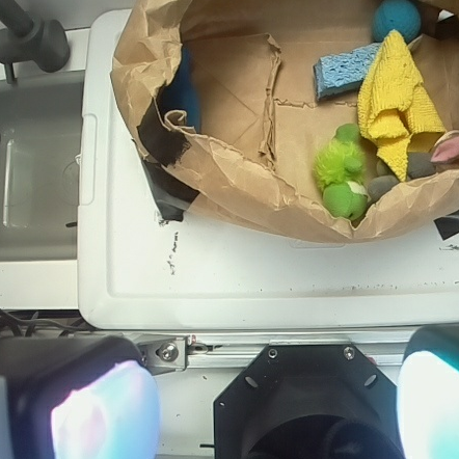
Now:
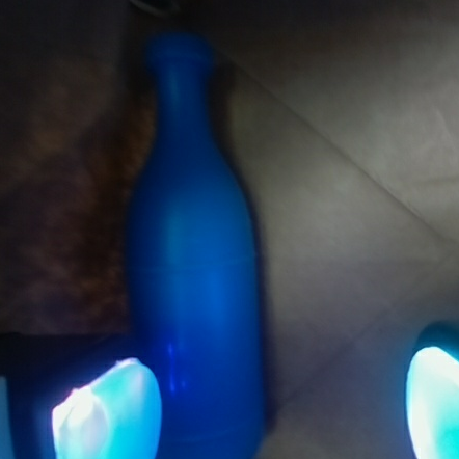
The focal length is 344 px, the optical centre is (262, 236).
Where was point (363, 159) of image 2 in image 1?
[234, 92]
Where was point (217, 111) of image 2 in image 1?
[188, 75]
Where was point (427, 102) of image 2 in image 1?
[252, 77]
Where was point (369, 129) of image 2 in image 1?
[236, 84]
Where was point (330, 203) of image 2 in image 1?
[224, 104]
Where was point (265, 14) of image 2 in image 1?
[207, 49]
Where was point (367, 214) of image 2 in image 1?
[234, 107]
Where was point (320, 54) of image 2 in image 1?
[223, 62]
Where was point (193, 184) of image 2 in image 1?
[183, 88]
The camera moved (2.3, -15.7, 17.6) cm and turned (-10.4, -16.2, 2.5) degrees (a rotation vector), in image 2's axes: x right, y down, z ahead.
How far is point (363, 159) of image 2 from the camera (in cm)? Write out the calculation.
In image 1: (234, 92)
Lens distortion: small
Corrected for the turn = (234, 92) rotated by (10.4, 16.2, -2.5) degrees = (326, 8)
Parallax in y = 8 - 159 = -151 px
Pixels from centre = 8 - 236 = -228 px
Depth = (focal length · move down - pixels from centre · move ahead) / parallax = (344 · (-15.7) - (-228) · 17.6) / (-151) = (-5400.8 - (-4012.8)) / (-151) = -1388 / (-151) = 9.2 cm
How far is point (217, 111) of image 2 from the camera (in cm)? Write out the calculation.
In image 1: (188, 75)
Lens distortion: small
Corrected for the turn = (188, 75) rotated by (10.4, 16.2, -2.5) degrees = (275, -2)
Parallax in y = -2 - 111 = -113 px
Pixels from centre = -2 - 236 = -238 px
Depth = (focal length · move down - pixels from centre · move ahead) / parallax = (344 · (-15.7) - (-238) · 17.6) / (-113) = (-5400.8 - (-4188.8)) / (-113) = -1212 / (-113) = 10.7 cm
